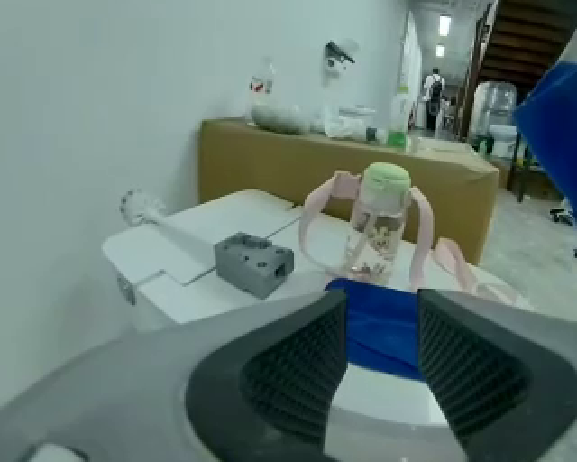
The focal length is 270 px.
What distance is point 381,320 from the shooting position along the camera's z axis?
1.143 feet

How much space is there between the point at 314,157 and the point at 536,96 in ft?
1.848

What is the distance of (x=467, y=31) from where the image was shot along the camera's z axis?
2.782 meters

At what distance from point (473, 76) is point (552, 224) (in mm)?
2855

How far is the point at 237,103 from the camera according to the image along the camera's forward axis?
90.3 centimetres

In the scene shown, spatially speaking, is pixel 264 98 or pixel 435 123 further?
pixel 435 123

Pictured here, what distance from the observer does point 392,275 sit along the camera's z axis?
44.5 cm

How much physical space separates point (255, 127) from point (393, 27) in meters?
2.934

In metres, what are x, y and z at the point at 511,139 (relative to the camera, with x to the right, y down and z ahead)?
(2.816, -1.071, 2.577)

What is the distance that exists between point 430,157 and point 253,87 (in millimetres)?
584

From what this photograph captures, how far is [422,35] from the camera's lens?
10.512ft

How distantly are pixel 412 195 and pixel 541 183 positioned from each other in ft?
10.575

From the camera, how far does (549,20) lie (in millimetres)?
1755

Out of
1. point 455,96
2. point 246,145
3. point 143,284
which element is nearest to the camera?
point 143,284

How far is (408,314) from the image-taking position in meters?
0.350

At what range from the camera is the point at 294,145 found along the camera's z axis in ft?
2.164

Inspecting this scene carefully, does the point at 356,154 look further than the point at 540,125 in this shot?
Yes

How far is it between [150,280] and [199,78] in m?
0.591

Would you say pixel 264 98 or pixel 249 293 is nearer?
pixel 249 293

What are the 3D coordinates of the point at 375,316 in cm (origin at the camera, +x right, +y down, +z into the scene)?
(10.9, 11.8, 35.7)

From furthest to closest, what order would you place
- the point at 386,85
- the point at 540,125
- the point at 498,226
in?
the point at 386,85 > the point at 498,226 > the point at 540,125

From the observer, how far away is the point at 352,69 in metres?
1.725

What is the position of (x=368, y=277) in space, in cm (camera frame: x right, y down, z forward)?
(11.3, 7.1, 39.9)
